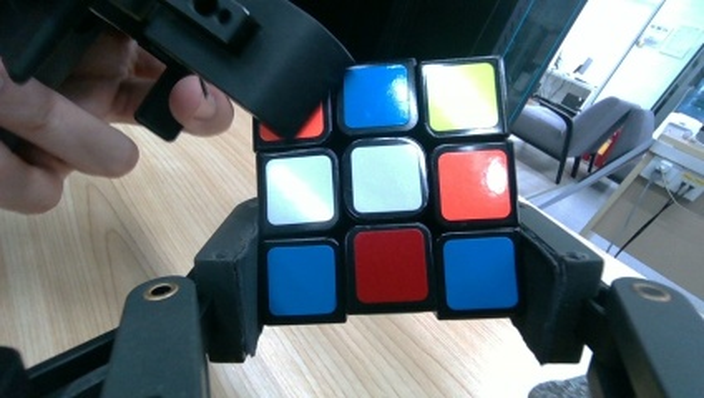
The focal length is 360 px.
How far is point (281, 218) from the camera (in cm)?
7.9
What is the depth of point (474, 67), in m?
0.08
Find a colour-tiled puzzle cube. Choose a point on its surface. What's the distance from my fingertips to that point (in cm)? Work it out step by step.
Where the fingertips would meet: at (379, 219), depth ≈ 11.2 cm
Colour-tiled puzzle cube: at (389, 219), depth ≈ 7.9 cm
Ahead = object depth - fingertip depth = 7.9 - 11.2 = -3.3 cm
Right of the fingertips ≈ -0.1 cm
Down from the fingertips ≈ -0.2 cm
Total distance = sqrt(ahead^2 + right^2 + down^2) = sqrt((-3.3)^2 + (-0.1)^2 + (-0.2)^2) = 3.3 cm
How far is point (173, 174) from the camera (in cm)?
27.8
